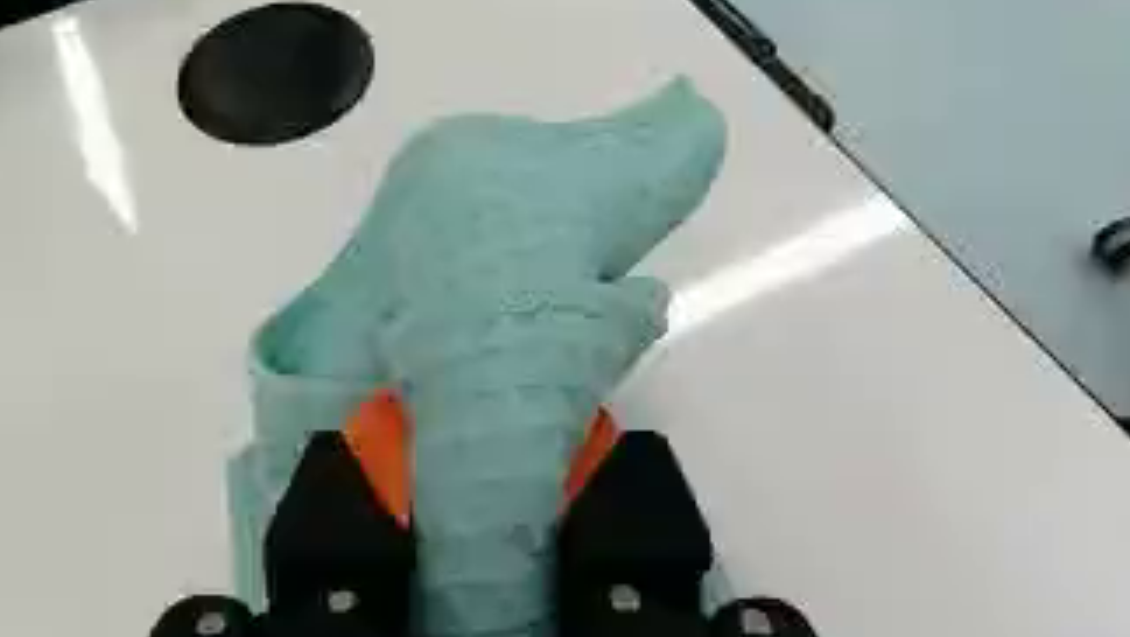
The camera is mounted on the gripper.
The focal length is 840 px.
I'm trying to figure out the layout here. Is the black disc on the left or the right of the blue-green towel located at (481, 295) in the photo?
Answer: Left
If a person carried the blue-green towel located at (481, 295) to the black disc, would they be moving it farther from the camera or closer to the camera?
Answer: Farther
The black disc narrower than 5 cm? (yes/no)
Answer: No
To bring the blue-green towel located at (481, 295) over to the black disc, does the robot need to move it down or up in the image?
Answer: Up
